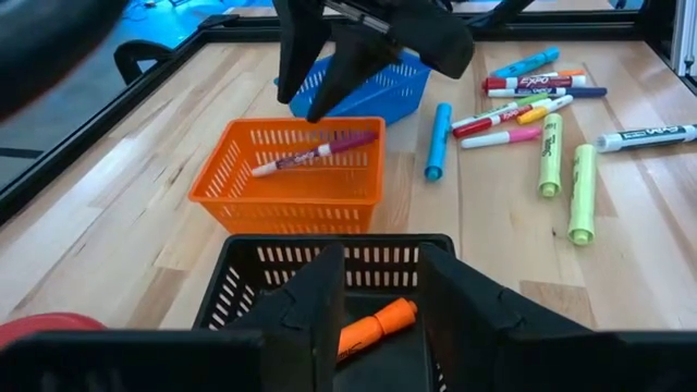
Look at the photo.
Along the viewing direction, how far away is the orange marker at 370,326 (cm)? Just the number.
23

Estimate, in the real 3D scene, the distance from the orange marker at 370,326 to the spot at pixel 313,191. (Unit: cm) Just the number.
16

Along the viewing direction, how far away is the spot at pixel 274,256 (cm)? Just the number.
25

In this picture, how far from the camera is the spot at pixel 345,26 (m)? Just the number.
0.23

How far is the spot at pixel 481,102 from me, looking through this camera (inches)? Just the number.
17

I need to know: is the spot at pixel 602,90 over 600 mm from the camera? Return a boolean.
false

